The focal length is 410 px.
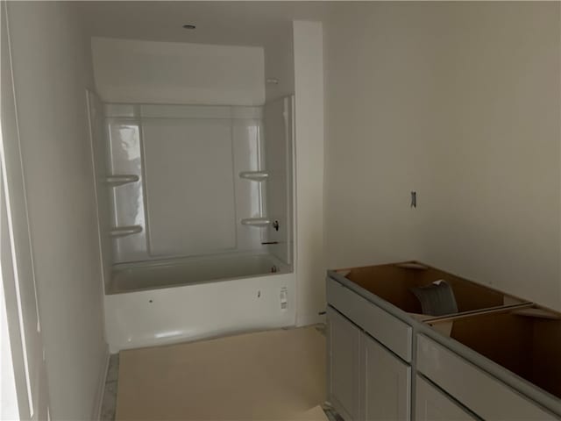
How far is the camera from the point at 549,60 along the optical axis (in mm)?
1534

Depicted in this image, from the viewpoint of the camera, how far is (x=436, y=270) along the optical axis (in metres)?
2.06

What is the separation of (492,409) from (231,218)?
10.5 ft

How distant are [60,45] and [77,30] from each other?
0.83 metres

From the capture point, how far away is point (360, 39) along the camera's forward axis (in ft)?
8.99

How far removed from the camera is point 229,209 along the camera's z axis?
4.12 metres

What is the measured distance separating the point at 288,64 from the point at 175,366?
8.03ft

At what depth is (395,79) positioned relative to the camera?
2436mm

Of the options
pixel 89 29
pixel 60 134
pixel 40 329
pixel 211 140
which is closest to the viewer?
pixel 40 329

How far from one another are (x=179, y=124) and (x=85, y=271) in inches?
78.1

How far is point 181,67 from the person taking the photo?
377 centimetres

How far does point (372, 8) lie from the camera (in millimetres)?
2596

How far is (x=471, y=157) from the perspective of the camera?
1.94 metres

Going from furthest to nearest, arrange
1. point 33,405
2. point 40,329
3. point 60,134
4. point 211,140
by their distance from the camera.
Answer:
point 211,140
point 60,134
point 40,329
point 33,405

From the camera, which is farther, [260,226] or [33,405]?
[260,226]

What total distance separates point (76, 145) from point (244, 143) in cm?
203

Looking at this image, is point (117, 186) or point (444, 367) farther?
point (117, 186)

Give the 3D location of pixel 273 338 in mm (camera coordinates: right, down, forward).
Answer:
(-58, 1007, 3217)

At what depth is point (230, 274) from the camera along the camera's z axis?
4.06m

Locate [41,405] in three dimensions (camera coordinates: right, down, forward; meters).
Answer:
(-0.66, 0.54, 1.13)

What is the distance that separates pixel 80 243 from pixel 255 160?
2246mm

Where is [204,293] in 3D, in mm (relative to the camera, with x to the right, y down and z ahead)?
(-601, 657, 3254)

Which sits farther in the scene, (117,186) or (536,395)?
(117,186)
